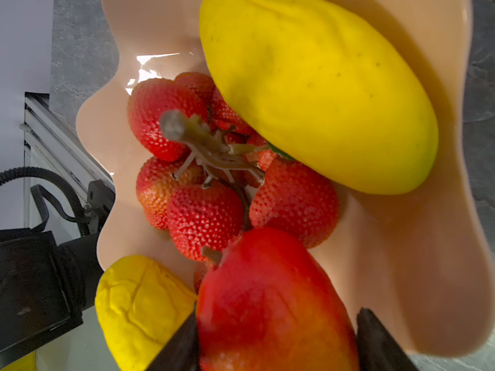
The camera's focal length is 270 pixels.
I'd like the real length of the yellow fruit at (310, 74), please. Answer in cm. Tell me briefly.
Answer:
Looks like 11.4 cm.
Please estimate how far the yellow fruit at (310, 74) lies from the fruit bowl at (405, 258). Answer in cm. Tell me briefly.
Answer:
Estimated: 8.3 cm.
Which one's further back, the fruit bowl or the yellow fruit at (310, 74)? Tell me briefly.
Answer:
Farther: the fruit bowl
